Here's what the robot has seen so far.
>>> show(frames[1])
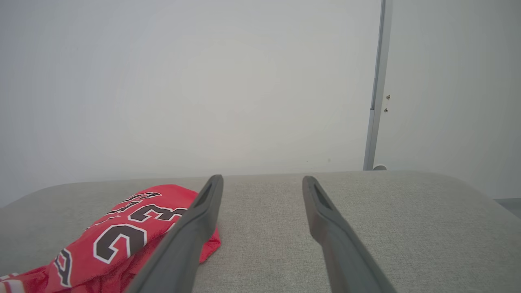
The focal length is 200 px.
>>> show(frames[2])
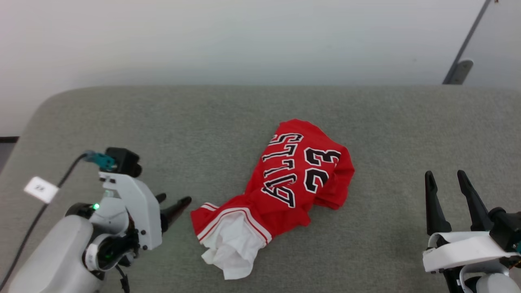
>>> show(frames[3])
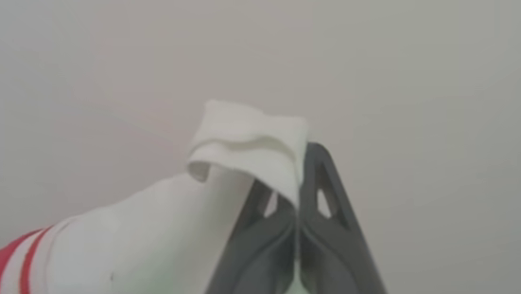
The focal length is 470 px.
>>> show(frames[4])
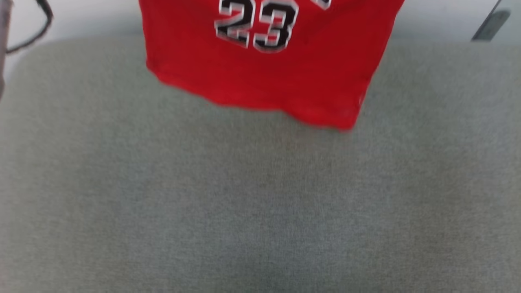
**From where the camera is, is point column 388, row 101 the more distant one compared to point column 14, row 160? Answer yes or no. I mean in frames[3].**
no

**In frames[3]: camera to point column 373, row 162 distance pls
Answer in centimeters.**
approximately 38.4 centimeters

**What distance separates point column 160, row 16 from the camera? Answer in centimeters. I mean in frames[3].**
approximately 38.0 centimeters

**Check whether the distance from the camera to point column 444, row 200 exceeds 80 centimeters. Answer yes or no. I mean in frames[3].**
no

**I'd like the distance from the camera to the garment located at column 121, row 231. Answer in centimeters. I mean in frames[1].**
approximately 21.1 centimeters

